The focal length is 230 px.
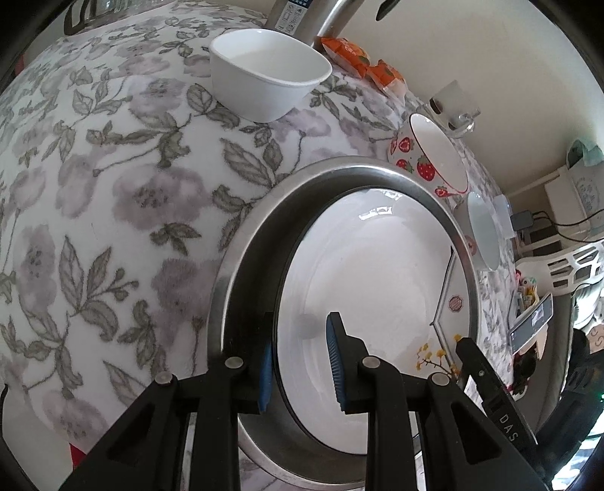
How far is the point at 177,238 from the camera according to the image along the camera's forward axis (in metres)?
0.143

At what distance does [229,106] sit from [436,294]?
254 millimetres

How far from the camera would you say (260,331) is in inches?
3.73

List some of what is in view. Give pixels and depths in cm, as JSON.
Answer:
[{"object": "white plate", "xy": [361, 272], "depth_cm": 15.4}, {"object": "small white bowl", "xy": [268, 71], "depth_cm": 20.5}, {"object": "steel pan", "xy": [249, 241], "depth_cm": 10.0}]

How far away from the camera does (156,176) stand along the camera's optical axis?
143 mm

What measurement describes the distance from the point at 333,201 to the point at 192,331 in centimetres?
11.9

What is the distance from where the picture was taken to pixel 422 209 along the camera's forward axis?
16.2cm

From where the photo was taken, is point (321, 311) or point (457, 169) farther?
point (457, 169)

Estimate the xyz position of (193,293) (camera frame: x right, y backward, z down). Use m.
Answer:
(-0.071, -0.140, 0.022)

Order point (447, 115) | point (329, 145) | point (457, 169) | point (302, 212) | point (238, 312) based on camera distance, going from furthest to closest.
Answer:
1. point (447, 115)
2. point (457, 169)
3. point (329, 145)
4. point (302, 212)
5. point (238, 312)

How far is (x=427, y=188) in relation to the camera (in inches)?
6.39

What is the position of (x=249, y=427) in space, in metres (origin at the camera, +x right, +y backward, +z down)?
(-0.023, -0.083, 0.075)

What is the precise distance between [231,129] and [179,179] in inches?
2.72

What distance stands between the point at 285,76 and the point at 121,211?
221mm

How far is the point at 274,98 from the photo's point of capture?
0.157 m

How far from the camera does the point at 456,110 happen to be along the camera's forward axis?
0.909 feet

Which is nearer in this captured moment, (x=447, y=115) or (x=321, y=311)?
(x=321, y=311)

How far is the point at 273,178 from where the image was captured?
18.3cm
